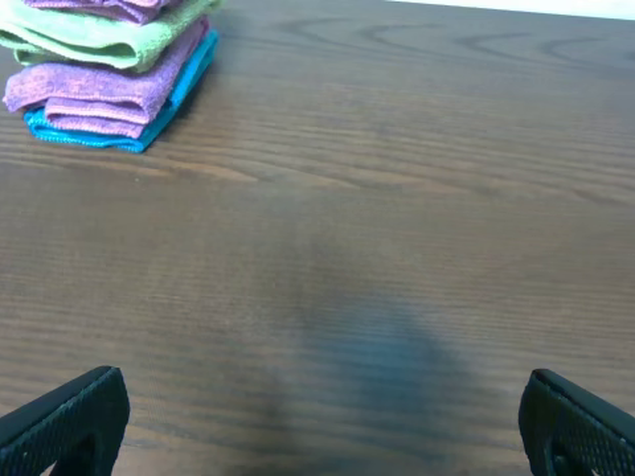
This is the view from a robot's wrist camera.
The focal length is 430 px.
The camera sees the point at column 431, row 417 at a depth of 21.2 cm.
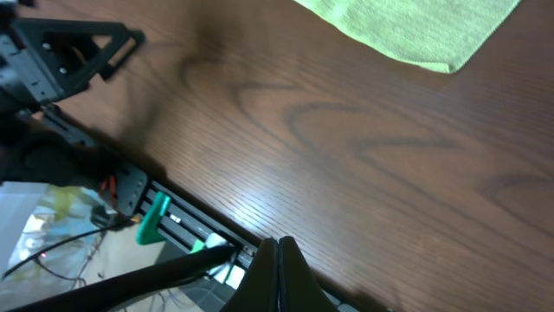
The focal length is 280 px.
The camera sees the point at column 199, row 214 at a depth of 38.0 cm.
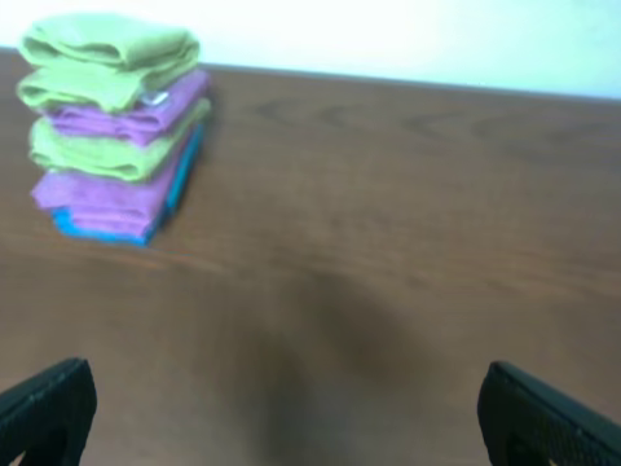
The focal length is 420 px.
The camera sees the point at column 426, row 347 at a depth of 36.2 cm.
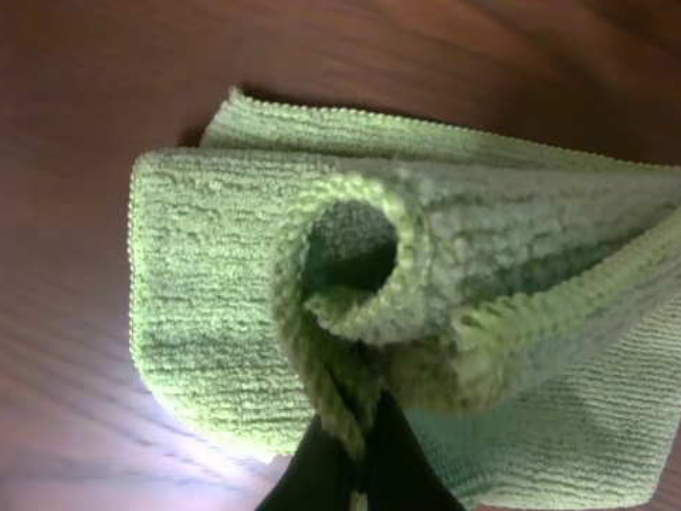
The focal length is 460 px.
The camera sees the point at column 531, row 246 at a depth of 10.2 cm.
